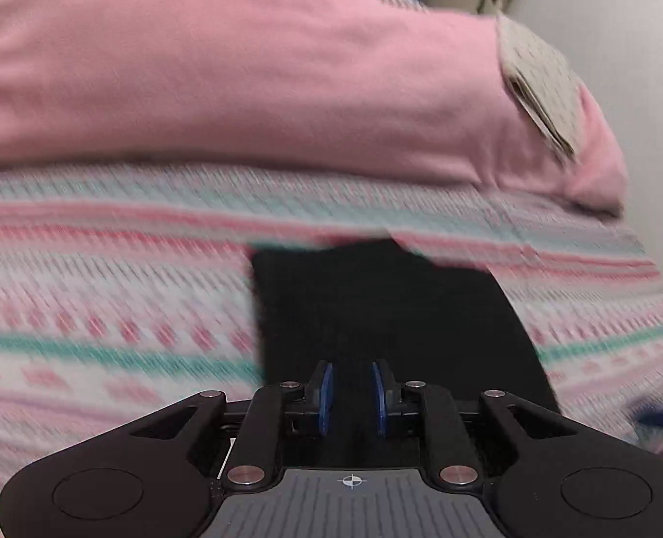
### distance the plump pink pillow seen at (256, 77) and the spot at (493, 369)
Give it in centimeters.
35.9

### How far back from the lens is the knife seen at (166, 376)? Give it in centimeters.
no knife visible

### How far off is the bed seen at (86, 315) from whoever took this picture? Give it in centimeters.
22.4

### Does the spot at (198, 197) sit beyond the 44cm mark from the camera? (Y/N)
N

